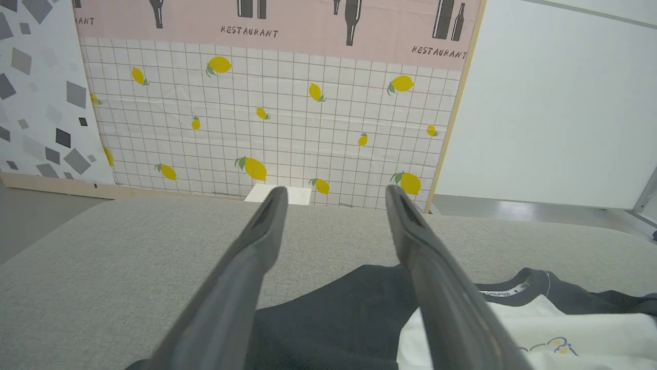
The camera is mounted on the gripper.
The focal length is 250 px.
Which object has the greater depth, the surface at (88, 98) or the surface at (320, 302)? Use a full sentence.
Between the surface at (88, 98) and the surface at (320, 302), the one lying at greater depth is the surface at (88, 98).

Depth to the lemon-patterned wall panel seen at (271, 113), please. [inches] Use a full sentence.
The camera is separated from the lemon-patterned wall panel seen at (271, 113) by 34.1 inches.

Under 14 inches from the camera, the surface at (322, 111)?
nope

